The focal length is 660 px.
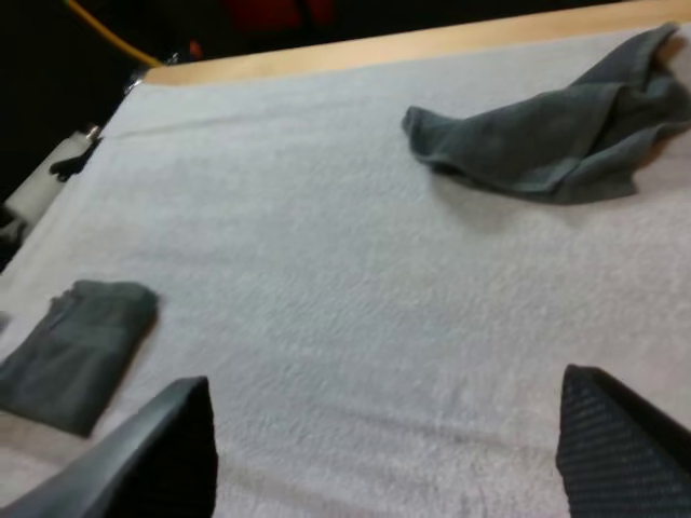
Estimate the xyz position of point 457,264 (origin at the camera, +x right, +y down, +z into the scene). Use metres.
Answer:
(0.083, -0.003, 0.525)

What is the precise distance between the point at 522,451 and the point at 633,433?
0.355 meters

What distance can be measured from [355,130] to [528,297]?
0.928ft

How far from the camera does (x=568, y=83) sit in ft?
1.984

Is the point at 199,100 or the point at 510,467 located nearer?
the point at 510,467

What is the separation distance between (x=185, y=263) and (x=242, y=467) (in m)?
0.230

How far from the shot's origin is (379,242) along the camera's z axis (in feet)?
1.866

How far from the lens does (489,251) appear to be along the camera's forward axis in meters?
0.520

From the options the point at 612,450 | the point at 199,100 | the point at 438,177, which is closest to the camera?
the point at 612,450

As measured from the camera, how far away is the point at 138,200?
77.9 cm

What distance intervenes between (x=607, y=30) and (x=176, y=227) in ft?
1.552

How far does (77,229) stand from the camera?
0.804 meters

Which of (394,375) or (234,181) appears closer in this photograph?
(394,375)

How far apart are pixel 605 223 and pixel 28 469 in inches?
21.67

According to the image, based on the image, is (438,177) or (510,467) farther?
(438,177)

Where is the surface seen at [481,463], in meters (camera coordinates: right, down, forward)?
(0.083, 0.127, 0.432)

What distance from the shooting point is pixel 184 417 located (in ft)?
0.319

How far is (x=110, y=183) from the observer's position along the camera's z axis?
33.02 inches

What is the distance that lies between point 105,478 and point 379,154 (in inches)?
22.87

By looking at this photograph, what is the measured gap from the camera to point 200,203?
70.7 centimetres

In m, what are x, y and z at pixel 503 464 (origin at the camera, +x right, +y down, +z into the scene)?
(0.097, 0.126, 0.426)

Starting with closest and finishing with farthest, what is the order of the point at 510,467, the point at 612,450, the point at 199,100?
the point at 612,450, the point at 510,467, the point at 199,100

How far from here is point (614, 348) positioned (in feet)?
1.445
